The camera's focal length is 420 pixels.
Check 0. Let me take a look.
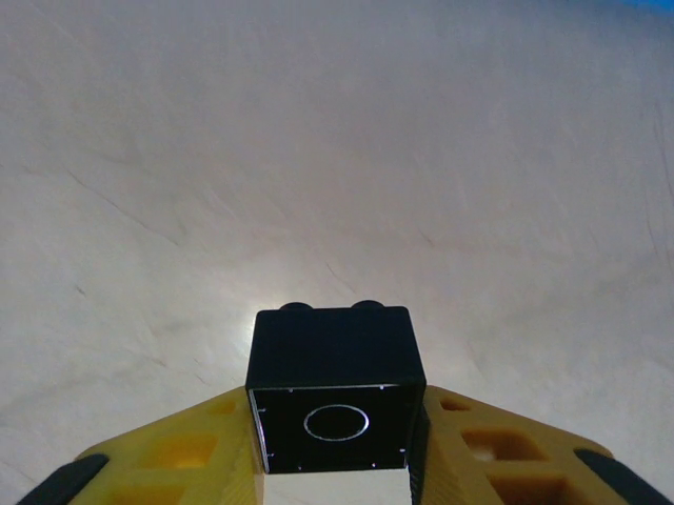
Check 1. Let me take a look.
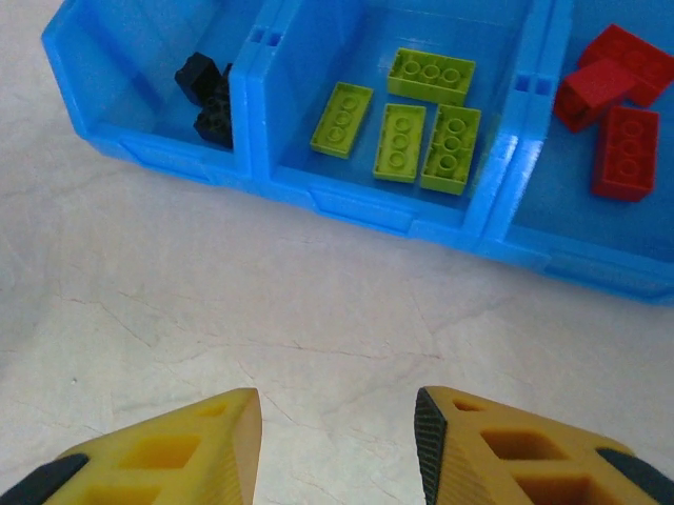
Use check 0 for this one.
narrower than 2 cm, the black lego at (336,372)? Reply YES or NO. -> NO
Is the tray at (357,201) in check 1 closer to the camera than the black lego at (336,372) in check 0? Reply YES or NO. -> NO
